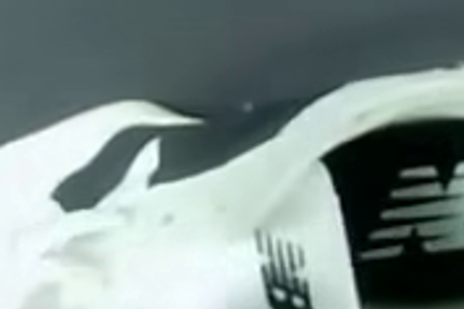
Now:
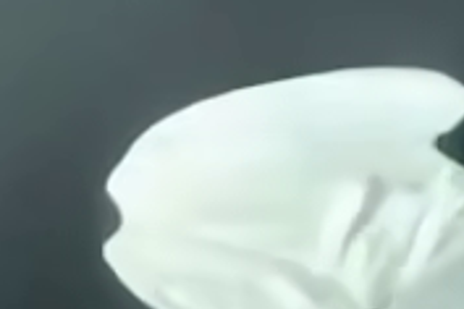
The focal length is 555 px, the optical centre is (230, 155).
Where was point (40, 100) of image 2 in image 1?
out of view
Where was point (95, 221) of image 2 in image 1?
out of view
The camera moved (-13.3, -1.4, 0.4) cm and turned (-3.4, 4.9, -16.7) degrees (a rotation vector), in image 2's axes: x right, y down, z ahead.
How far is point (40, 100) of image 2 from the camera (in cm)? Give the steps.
In image 1: out of view, so can't triangulate
Estimated depth ≈ 23.5 cm
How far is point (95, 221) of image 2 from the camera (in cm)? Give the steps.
In image 1: out of view, so can't triangulate
Estimated depth ≈ 23.4 cm
